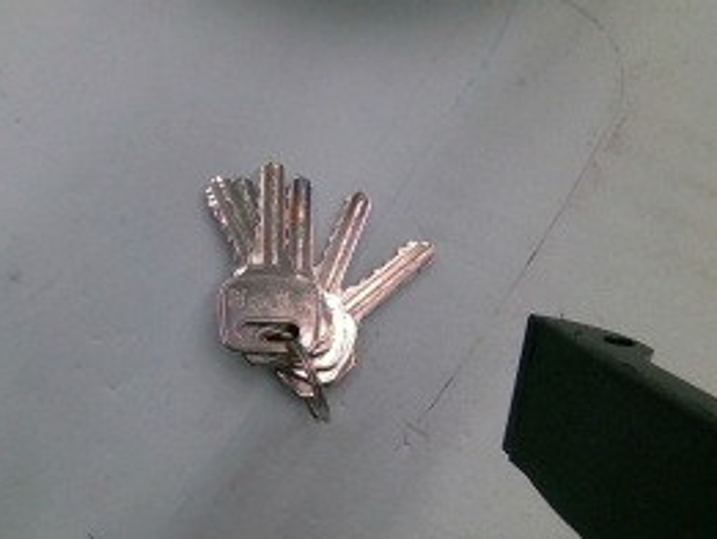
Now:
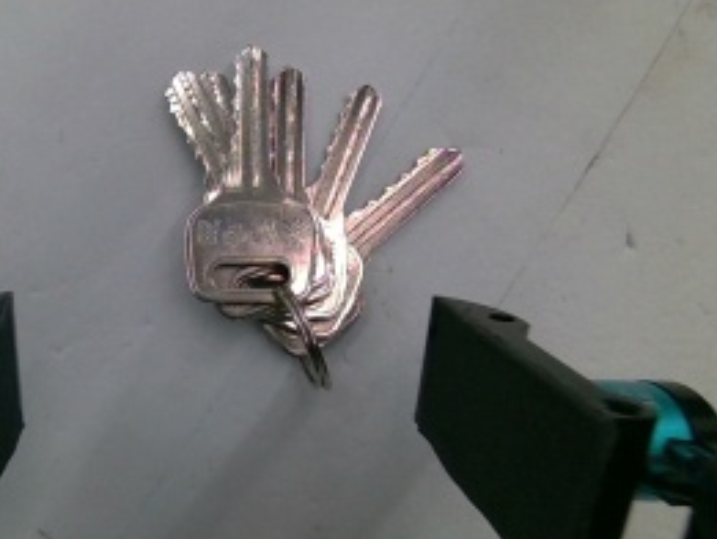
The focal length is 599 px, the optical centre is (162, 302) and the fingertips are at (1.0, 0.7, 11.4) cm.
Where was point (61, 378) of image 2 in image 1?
[114, 409]
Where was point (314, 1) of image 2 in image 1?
[319, 129]
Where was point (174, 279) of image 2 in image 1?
[208, 333]
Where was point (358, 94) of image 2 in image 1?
[353, 199]
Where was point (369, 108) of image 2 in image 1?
[361, 209]
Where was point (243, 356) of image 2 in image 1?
[260, 397]
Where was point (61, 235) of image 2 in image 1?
[119, 296]
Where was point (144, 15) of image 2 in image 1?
[190, 133]
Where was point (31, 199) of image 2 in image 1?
[96, 267]
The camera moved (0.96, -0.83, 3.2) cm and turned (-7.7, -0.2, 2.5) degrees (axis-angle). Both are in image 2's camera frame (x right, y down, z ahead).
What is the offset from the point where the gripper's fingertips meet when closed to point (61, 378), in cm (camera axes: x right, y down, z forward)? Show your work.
Match in image 1: (114, 409)
Lens distortion: small
Corrected for the turn = (114, 409) rotated by (7.7, 0.2, -2.5) degrees = (120, 329)
Parallax in x = 120 − 61 = 59 px
Pixels from centre = 120 − 162 = -42 px
Depth = (focal length × move right − pixels from centre × move ahead) ÷ parallax = (599 × 0.96 − (-42) × 3.2) ÷ 59 = (575.04 − (-134.4)) ÷ 59 = 709.44 ÷ 59 = 12.0 cm
Right of the camera = (x − centre x) × depth ÷ focal length = (61 − 162) × 12.0 ÷ 599 = -2.0 cm
Down from the camera = (y − centre y) × depth ÷ focal length = (378 − 302) × 12.0 ÷ 599 = 1.5 cm
From the fingertips = (right, down, depth) − fingertips = (-2.0, 1.5, 12.0) − (1.0, 0.7, 11.4) = (-3.0, 0.8, 0.6) cm
Between the fingers? maybe
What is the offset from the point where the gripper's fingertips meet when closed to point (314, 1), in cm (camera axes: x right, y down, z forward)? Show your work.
Match in image 1: (319, 129)
Lens distortion: small, but the point shifts too little to triangulate reliably
Depth ≈ 12.4 cm
Right of the camera = (x − centre x) × depth ÷ focal length = (314 − 162) × 12.4 ÷ 599 = 3.1 cm
Down from the camera = (y − centre y) × depth ÷ focal length = (1 − 302) × 12.4 ÷ 599 = -6.2 cm
From the fingertips = (right, down, depth) − fingertips = (3.1, -6.2, 12.4) − (1.0, 0.7, 11.4) = (2.1, -6.9, 1.0) cm
Between the fingers? no
